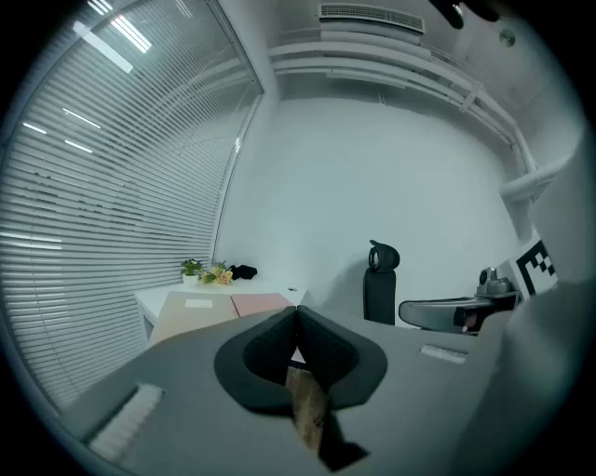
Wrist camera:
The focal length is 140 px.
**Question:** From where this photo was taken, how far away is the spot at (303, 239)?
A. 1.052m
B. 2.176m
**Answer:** A.

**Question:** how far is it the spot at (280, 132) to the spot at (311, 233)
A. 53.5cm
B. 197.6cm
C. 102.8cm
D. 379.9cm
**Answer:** C.

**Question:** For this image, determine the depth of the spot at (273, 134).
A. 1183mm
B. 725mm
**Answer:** A.

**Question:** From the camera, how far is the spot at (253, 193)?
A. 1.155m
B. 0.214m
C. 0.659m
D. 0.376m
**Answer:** A.

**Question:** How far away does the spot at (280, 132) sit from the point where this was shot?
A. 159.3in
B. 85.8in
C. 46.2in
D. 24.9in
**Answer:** C.

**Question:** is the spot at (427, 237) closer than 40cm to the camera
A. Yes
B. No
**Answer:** B.

